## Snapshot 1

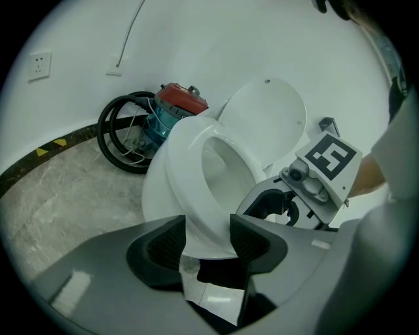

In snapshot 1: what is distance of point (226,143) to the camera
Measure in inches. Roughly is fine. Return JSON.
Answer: {"value_in": 14}
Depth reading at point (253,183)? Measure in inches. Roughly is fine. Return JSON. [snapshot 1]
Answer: {"value_in": 14}
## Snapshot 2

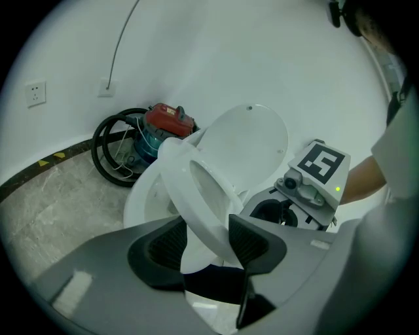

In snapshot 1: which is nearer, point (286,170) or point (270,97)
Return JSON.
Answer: {"value": "point (286,170)"}
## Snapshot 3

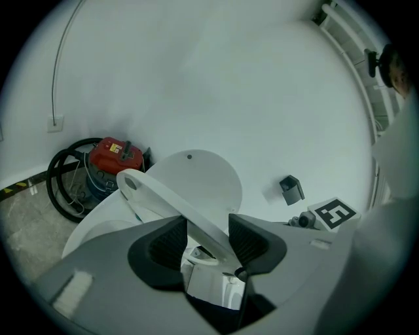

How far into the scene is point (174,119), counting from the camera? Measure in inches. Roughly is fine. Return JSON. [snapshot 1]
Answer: {"value_in": 18}
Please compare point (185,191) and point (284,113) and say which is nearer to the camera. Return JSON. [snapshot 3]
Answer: {"value": "point (185,191)"}
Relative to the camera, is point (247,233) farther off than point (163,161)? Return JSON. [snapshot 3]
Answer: {"value": false}
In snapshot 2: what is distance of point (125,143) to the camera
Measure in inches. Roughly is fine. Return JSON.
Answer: {"value_in": 24}
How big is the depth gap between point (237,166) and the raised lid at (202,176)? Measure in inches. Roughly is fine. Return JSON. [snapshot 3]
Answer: {"value_in": 12}
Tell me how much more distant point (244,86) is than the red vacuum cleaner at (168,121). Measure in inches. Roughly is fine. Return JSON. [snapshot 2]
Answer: {"value_in": 4}
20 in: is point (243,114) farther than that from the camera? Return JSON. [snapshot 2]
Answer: {"value": false}
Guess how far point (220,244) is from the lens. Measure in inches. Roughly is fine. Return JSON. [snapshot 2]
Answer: {"value_in": 3}
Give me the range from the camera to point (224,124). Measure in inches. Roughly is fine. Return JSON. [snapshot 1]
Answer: {"value_in": 16}
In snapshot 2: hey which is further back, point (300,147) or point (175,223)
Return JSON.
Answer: {"value": "point (300,147)"}
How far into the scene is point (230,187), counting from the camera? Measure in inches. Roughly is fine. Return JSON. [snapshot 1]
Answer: {"value_in": 17}
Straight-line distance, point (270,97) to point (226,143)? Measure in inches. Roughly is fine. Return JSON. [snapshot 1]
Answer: {"value_in": 12}
